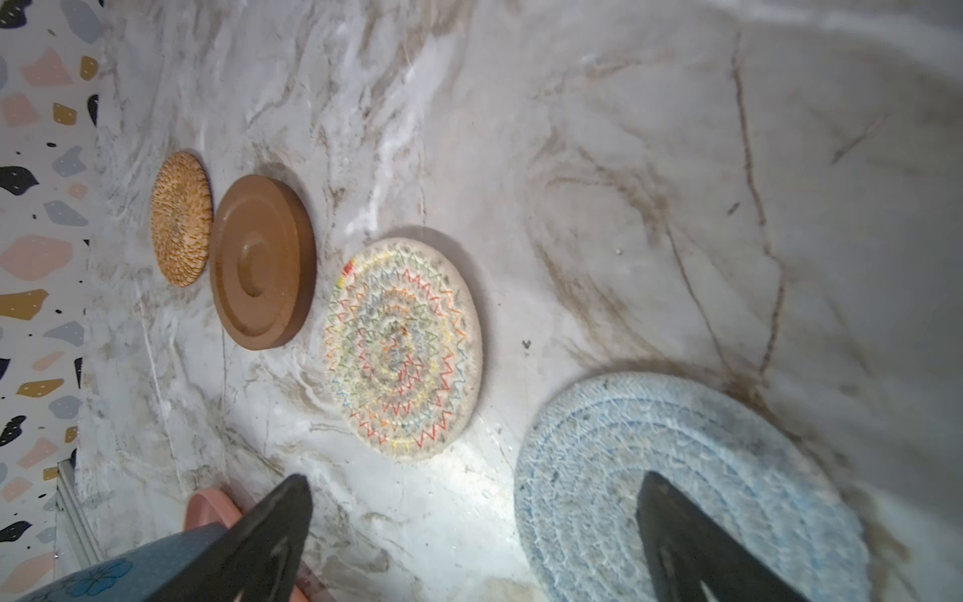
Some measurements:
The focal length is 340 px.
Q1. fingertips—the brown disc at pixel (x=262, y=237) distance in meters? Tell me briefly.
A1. The gap is 0.211 m.

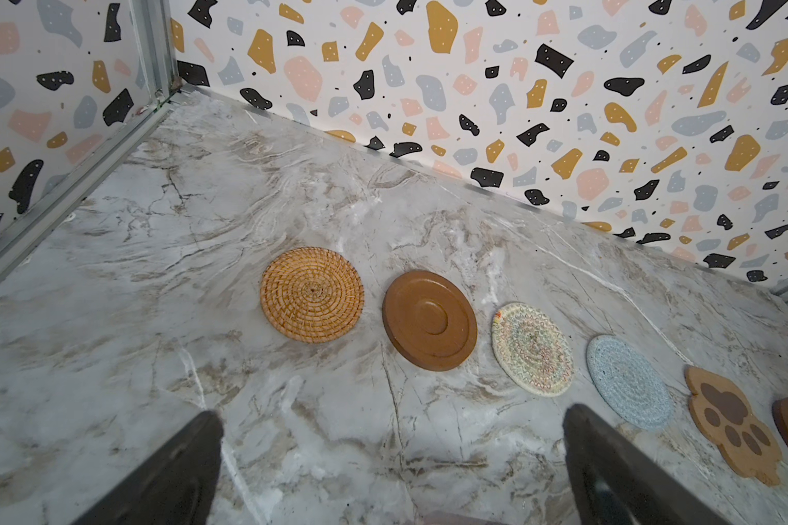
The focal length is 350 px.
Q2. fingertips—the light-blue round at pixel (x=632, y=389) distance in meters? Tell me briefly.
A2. The gap is 0.449 m.

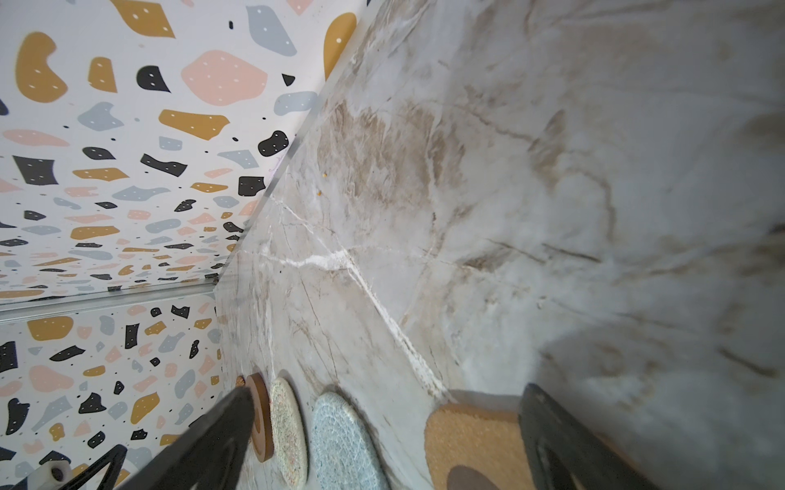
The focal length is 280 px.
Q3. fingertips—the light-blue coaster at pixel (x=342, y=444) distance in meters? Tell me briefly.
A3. The gap is 0.145 m.

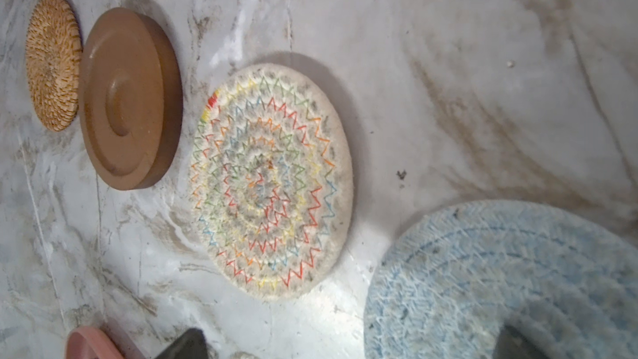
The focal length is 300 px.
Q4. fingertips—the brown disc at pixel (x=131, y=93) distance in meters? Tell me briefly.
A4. The gap is 0.198 m.

